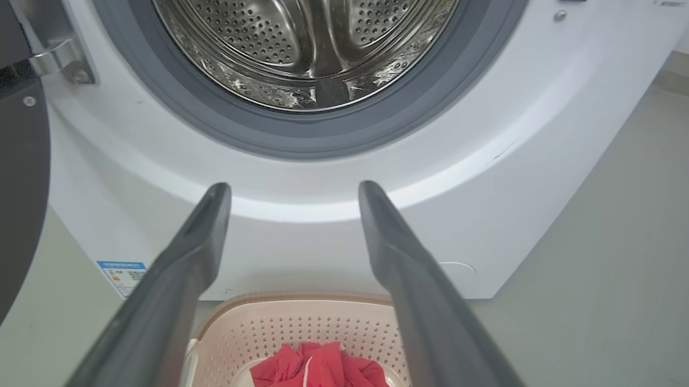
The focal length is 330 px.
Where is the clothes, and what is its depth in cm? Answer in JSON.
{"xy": [323, 382], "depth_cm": 34.8}
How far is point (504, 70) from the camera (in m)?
0.286
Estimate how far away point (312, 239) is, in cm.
41.4
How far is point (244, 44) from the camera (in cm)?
67.0
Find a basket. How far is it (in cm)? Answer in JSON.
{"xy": [289, 333], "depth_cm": 45.2}
